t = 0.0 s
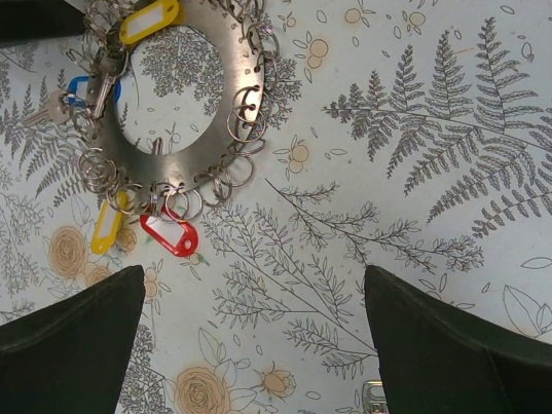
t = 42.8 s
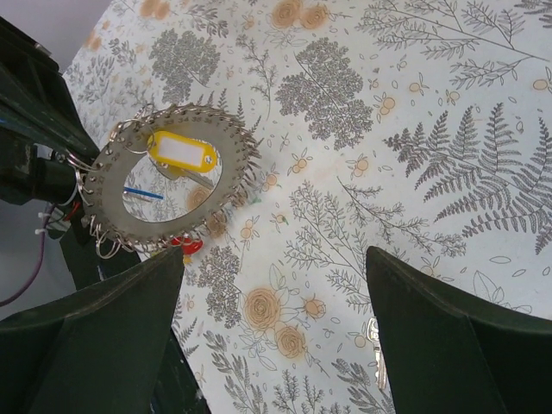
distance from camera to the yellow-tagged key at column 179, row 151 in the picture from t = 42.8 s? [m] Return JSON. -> {"result_m": 0.237}
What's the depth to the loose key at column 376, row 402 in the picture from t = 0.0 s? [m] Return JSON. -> {"result_m": 0.212}
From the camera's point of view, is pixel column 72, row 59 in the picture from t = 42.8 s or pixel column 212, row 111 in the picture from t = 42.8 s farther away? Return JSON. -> {"result": "pixel column 72, row 59 in the picture from t = 42.8 s"}
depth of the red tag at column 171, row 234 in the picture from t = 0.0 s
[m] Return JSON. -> {"result_m": 0.262}
